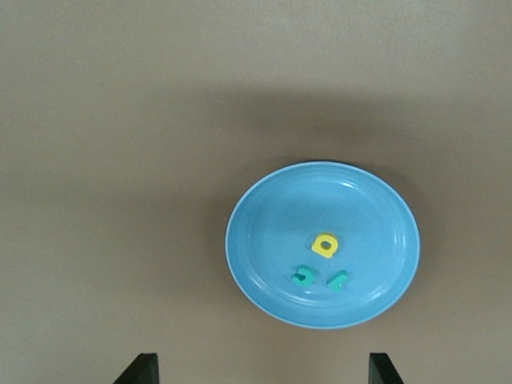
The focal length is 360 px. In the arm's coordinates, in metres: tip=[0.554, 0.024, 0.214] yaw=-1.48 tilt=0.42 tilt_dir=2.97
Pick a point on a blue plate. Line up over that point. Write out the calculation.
Blue plate: pixel (304, 200)
Spot straight below the gripper: (301, 184)
Gap right in the image ≈ 0.002 m
Gap up in the image ≈ -0.018 m
Image right, in the arm's axes = (cos(yaw), sin(yaw)) = (cos(-1.48), sin(-1.48)) = (0.091, -0.996)
Image up, in the arm's axes = (-sin(yaw), cos(yaw)) = (0.996, 0.091)
Move = gap right × image right + gap up × image up = 0.002 × (0.091, -0.996) + (-0.018) × (0.996, 0.091) = (-0.018, -0.004) m
Goal = tip + move = (0.554, 0.024) + (-0.018, -0.004) = (0.536, 0.020) m
Distance to move = √((-0.018)² + (-0.004)²) = 0.018 m
Lined up before moving (within 0.02 m)? 0.018 < 0.02, so yes
